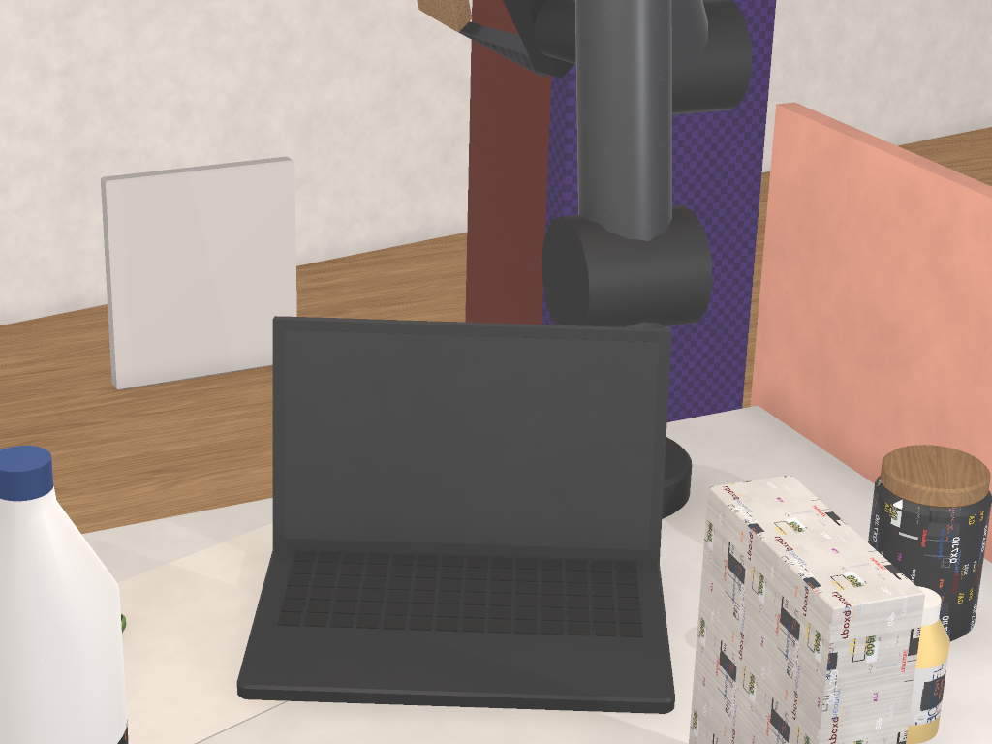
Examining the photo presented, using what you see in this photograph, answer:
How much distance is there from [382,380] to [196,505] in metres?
2.107

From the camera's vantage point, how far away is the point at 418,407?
1458 mm

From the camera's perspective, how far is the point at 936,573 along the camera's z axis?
1.375 metres

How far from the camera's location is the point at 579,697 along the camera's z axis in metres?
1.305

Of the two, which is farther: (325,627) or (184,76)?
(184,76)

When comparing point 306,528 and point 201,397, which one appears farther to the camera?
point 201,397

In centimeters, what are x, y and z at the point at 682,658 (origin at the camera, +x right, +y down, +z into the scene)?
(13.4, 20.6, 137.9)

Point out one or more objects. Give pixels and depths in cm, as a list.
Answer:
- jar (935, 525): 136.0 cm

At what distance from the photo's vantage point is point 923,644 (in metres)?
1.260

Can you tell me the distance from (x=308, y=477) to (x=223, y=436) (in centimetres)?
233.1

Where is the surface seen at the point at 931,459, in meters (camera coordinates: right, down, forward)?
(0.317, 0.064, 1.398)

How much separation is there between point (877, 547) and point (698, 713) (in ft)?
0.853

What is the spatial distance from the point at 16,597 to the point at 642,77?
719 mm

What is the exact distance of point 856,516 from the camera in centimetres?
159.2

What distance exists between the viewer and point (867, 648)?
3.412 ft

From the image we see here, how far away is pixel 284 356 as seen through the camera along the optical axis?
4.760 ft

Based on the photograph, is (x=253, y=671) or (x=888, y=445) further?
(x=888, y=445)

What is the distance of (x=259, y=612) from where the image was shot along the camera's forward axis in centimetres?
139.7
